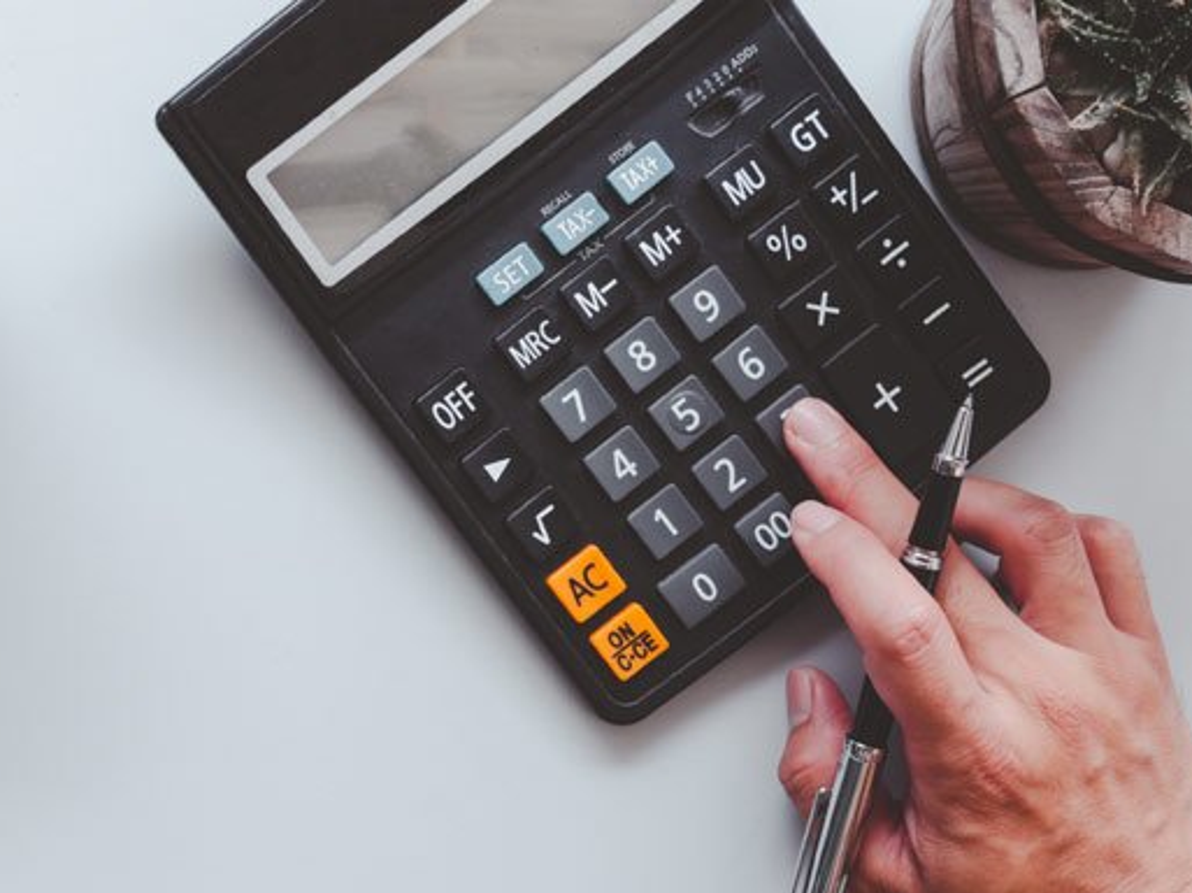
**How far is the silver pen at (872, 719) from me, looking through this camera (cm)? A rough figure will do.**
53

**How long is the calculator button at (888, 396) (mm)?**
31

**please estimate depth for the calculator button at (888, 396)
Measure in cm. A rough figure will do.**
53

